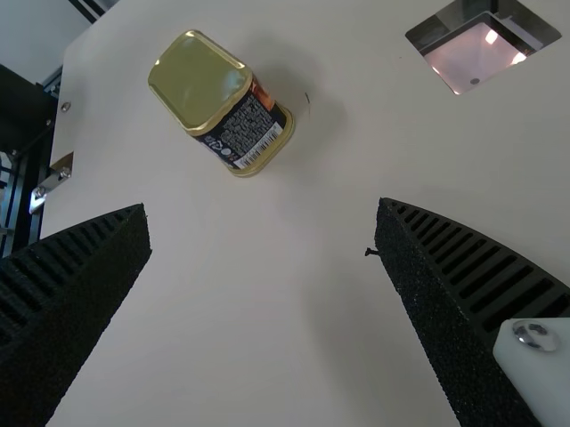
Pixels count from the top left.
Operator: teleop here, will the can at pixel column 215, row 95 fit between the pads at 2 cm open? Yes or no?
Robot: no
